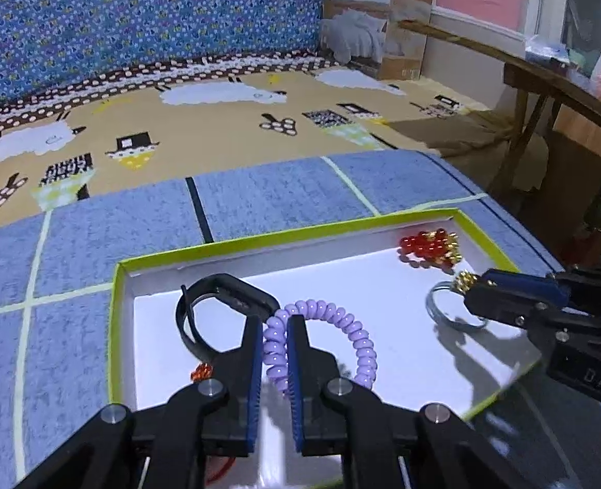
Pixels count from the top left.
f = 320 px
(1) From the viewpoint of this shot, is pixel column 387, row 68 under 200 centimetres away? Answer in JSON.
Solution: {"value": true}
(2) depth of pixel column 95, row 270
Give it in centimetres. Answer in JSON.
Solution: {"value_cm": 20.8}
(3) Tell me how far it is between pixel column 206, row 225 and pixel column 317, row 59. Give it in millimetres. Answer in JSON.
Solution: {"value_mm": 1268}
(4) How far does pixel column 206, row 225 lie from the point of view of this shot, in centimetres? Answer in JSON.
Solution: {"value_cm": 26.0}
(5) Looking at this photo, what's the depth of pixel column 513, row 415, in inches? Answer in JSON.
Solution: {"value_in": 6.0}
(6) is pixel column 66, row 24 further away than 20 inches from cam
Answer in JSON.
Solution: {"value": true}
